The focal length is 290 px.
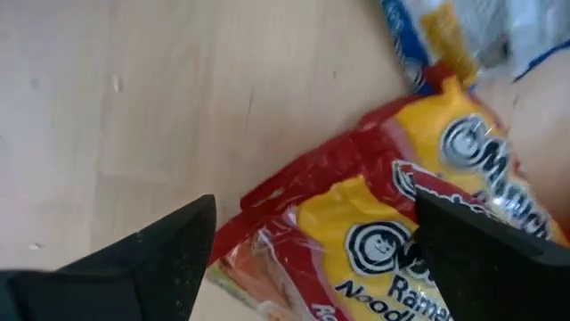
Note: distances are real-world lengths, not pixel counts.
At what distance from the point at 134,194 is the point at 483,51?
169mm

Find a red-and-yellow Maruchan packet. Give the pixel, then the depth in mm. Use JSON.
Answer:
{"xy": [374, 232], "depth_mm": 103}

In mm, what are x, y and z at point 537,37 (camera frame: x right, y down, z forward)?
(102, -50, 115)

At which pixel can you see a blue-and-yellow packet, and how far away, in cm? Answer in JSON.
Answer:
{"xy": [454, 36], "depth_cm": 12.1}

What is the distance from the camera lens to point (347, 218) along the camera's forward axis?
105 mm

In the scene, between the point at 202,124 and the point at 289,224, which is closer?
the point at 289,224

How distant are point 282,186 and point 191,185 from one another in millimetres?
45

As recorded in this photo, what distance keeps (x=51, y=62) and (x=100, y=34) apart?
24 millimetres

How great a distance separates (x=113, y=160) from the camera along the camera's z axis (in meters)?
0.132

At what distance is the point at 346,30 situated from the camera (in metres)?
0.134

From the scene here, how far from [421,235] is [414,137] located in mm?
40

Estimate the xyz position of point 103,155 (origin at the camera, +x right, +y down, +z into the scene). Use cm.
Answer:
(-8.3, -0.3, 13.1)

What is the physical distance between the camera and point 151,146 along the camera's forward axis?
13.3 centimetres

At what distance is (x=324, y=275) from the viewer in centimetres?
10.7

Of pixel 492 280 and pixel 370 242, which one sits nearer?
pixel 492 280

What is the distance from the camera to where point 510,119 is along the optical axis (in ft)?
0.499

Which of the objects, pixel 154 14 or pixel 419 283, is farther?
pixel 154 14

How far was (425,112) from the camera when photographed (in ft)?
0.386

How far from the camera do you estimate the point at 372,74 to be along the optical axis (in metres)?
0.139
